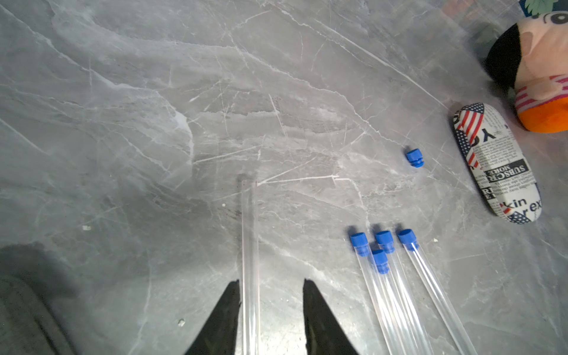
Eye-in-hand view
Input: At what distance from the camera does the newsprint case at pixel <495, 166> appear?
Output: Approximately 256 millimeters.
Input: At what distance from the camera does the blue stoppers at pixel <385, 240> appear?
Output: Approximately 210 millimeters.
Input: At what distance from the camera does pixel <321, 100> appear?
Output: Approximately 247 millimeters.
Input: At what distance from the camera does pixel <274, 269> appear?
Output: Approximately 188 millimeters.
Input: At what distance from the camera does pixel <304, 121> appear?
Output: Approximately 234 millimeters.
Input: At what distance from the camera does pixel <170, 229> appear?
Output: Approximately 174 millimeters.
